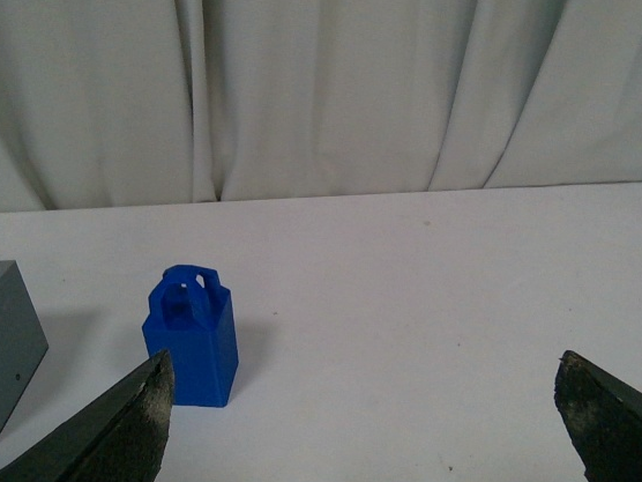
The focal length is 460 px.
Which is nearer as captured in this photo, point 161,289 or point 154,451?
point 154,451

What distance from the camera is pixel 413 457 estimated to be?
27.9 centimetres

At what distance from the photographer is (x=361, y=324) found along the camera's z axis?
397 mm

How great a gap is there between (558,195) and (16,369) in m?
0.663

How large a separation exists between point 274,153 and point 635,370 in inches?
17.18

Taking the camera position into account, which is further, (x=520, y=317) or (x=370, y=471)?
(x=520, y=317)

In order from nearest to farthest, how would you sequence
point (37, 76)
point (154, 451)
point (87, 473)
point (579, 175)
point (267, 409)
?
point (87, 473) < point (154, 451) < point (267, 409) < point (37, 76) < point (579, 175)

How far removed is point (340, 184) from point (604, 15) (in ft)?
1.176

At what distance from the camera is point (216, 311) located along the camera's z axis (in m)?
0.291

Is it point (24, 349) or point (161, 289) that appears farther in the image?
point (24, 349)

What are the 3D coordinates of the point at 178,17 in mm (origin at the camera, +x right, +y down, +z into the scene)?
(-146, -228, 474)

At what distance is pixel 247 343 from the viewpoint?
372mm

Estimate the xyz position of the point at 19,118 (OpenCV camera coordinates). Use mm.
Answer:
(-344, -139, 521)

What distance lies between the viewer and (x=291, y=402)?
0.316 m

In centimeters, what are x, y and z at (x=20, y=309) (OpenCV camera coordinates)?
(-21.4, 4.8, 32.1)

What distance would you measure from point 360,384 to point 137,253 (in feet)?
0.967

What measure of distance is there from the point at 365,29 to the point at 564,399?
497 millimetres

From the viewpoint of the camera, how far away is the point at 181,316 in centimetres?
28.6

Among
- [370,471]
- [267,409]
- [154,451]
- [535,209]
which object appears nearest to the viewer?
[154,451]

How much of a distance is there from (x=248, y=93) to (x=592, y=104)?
0.439 metres

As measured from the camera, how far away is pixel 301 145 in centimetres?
58.0

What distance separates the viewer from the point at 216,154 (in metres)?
0.573

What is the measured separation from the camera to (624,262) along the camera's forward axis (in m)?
0.493
